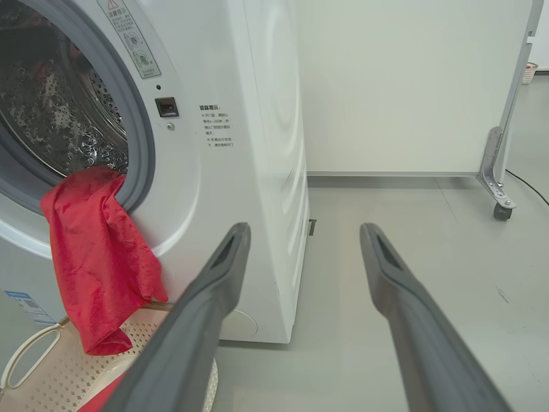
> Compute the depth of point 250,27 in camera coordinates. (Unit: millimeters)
Roughly 299 millimeters from the viewpoint.
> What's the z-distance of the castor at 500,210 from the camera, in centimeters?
75.3 centimeters, roughly.
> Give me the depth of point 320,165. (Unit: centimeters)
It's about 97.0 centimeters away.
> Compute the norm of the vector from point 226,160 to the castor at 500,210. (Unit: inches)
Straight line: 32.7 inches.
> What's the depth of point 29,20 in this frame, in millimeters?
I'd estimate 512 millimeters.
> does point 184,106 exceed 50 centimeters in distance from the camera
No
